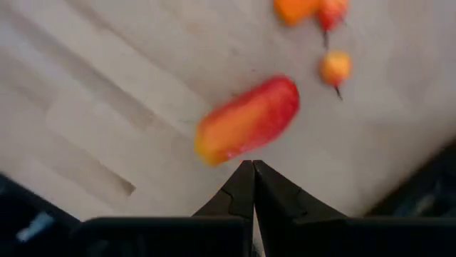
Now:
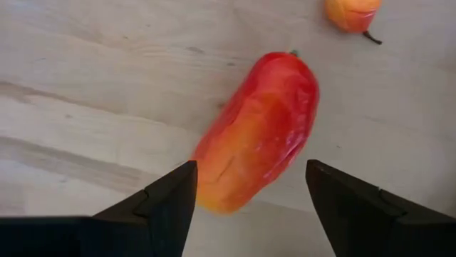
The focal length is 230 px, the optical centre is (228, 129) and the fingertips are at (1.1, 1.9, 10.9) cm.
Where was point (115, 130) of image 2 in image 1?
[153, 79]
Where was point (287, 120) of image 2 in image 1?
[275, 119]
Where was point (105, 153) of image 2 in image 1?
[138, 92]
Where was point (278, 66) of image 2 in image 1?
[283, 85]
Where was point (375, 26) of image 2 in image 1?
[344, 89]
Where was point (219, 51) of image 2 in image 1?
[249, 59]
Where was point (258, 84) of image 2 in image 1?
[267, 92]
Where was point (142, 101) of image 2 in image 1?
[182, 68]
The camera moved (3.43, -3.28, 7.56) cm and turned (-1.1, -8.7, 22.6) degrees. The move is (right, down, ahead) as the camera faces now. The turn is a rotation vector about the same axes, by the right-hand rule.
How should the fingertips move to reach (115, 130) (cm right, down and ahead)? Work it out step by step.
In image 1: (153, 79)
Lens distortion: small
Corrected for the turn = (153, 79) rotated by (1.1, 8.7, -22.6) degrees = (176, 101)
Shift in x = 176 − 115 = 61 px
Pixels from centre = 176 − 228 = -52 px
Depth = (focal length × move right − pixels from centre × move ahead) ÷ shift = (230 × 3.43 − (-52) × 7.56) ÷ 61 = (788.9 − (-393.12)) ÷ 61 = 1182.02 ÷ 61 = 19.4 cm
Right of the camera = (x − centre x) × depth ÷ focal length = (115 − 228) × 19.4 ÷ 230 = -9.5 cm
Down from the camera = (y − centre y) × depth ÷ focal length = (130 − 129) × 19.4 ÷ 230 = 0.1 cm
Offset = (right, down, depth) − fingertips = (-9.5, 0.1, 19.4) − (1.1, 1.9, 10.9) = (-10.6, -1.8, 8.5) cm
Between the fingers? no
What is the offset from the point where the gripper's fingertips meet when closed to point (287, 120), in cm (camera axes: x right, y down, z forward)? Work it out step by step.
In image 1: (275, 119)
Lens distortion: small
Corrected for the turn = (275, 119) rotated by (1.1, 8.7, -22.6) degrees = (303, 89)
Shift in y = 89 − 120 = -31 px
Pixels from centre = 89 − 129 = -40 px
Depth = (focal length × move down − pixels from centre × move ahead) ÷ shift = (230 × (-3.28) − (-40) × 7.56) ÷ (-31) = (-754.4 − (-302.4)) ÷ (-31) = -452 ÷ (-31) = 14.6 cm
Right of the camera = (x − centre x) × depth ÷ focal length = (287 − 228) × 14.6 ÷ 230 = 3.7 cm
Down from the camera = (y − centre y) × depth ÷ focal length = (120 − 129) × 14.6 ÷ 230 = -0.6 cm
Offset = (right, down, depth) − fingertips = (3.7, -0.6, 14.6) − (1.1, 1.9, 10.9) = (2.6, -2.5, 3.7) cm
Between the fingers? no
